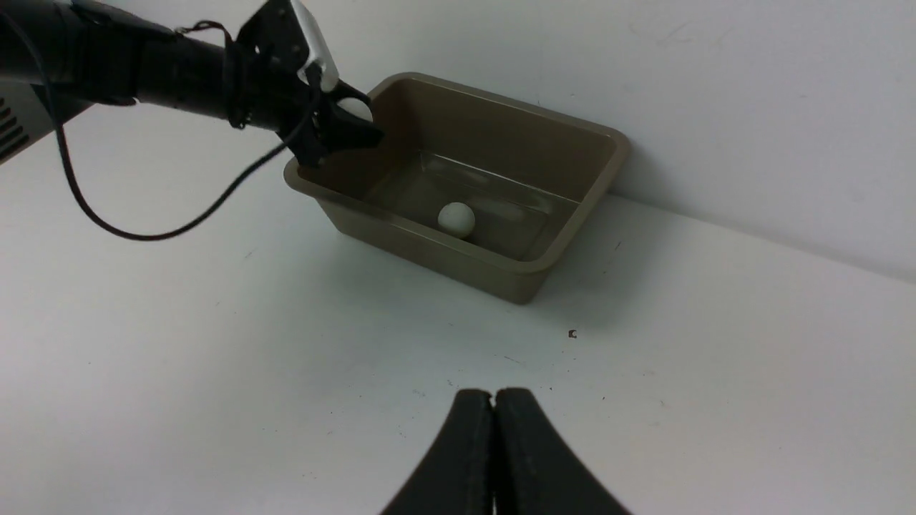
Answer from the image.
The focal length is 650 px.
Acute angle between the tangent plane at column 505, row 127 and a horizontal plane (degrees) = 89
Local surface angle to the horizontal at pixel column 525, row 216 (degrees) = 0
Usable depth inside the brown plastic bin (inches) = 4
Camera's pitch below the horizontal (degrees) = 47
